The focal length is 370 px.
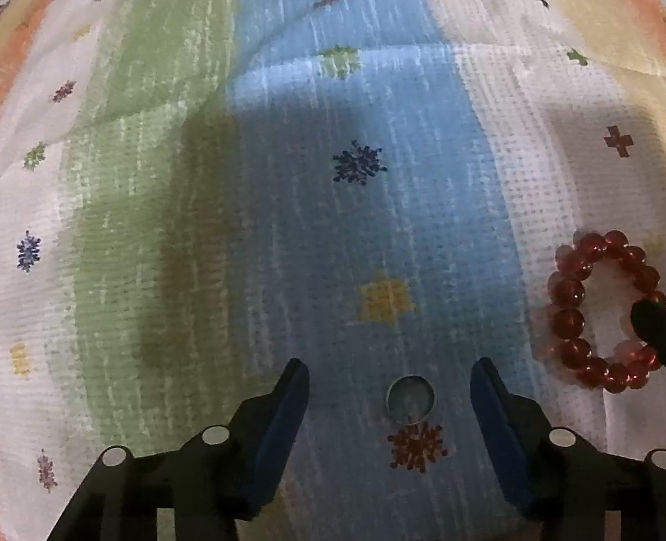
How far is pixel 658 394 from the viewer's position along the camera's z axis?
115 millimetres

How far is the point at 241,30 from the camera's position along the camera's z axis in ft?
0.567

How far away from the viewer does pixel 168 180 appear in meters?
0.154

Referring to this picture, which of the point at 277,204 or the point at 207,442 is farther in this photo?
the point at 277,204

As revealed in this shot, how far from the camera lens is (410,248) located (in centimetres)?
14.1

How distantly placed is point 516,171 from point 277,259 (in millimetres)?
110

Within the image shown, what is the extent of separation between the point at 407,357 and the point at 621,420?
0.359 ft

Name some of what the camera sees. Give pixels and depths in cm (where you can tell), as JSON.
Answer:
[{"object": "striped woven cloth", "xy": [372, 135], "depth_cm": 15.2}, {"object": "small ring", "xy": [410, 397]}, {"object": "red bead bracelet", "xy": [567, 322]}]

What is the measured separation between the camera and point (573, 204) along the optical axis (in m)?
0.138

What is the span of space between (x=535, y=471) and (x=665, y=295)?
13.3 cm

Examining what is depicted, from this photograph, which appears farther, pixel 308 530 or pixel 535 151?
pixel 535 151

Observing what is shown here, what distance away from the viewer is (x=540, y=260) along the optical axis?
135 millimetres

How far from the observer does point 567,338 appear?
126 millimetres

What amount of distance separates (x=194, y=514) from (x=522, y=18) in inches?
10.54

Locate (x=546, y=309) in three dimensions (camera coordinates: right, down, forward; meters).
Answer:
(0.087, 0.016, 0.131)

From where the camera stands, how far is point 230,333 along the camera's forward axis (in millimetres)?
137

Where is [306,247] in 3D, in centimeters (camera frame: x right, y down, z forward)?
(-1.1, -0.9, 14.4)

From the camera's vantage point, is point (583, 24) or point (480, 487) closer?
point (480, 487)
